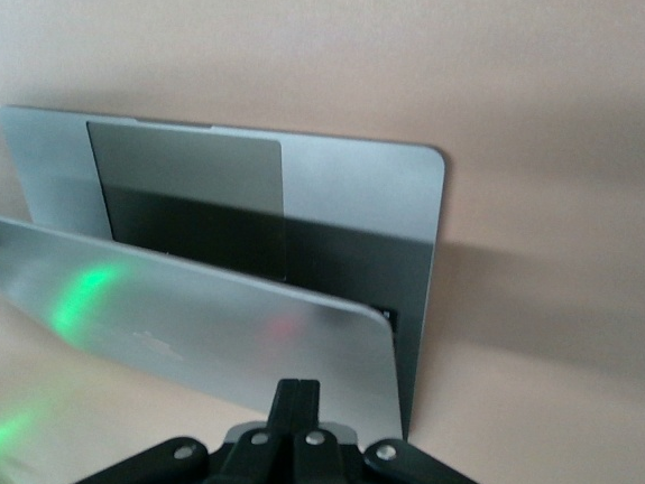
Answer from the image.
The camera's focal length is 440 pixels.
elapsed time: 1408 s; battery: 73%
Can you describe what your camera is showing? A partly open grey laptop sits on a plain tan surface, with its trackpad visible, a green light reflecting off its lid, and my black gripper at the bottom edge.
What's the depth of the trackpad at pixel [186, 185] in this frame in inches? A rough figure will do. approximately 10 inches
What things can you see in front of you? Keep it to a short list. A laptop, a tan surface and a black gripper.
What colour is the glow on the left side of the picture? The glow on the left is green.
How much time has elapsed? The elapsed time is 1408 s.
